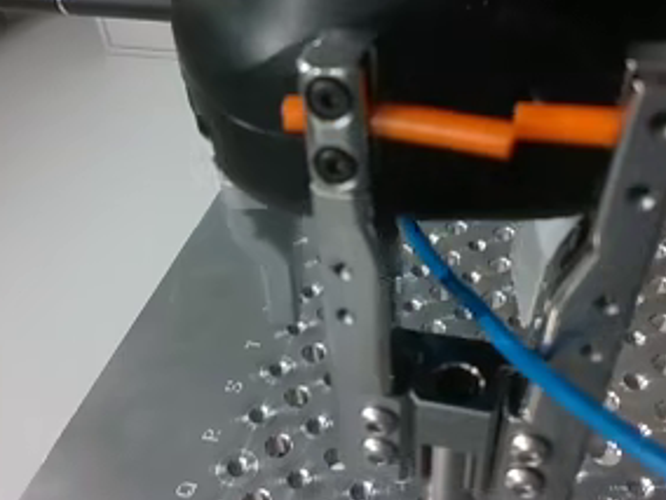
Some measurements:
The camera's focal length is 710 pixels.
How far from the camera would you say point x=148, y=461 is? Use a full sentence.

Point x=148, y=461 has a depth from the camera of 0.24 m.

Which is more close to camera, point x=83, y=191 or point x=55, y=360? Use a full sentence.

Of point x=83, y=191 and point x=55, y=360, the lower depth value goes to point x=55, y=360.

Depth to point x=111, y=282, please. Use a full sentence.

The distance from the camera to point x=111, y=282 is 1.35 m.

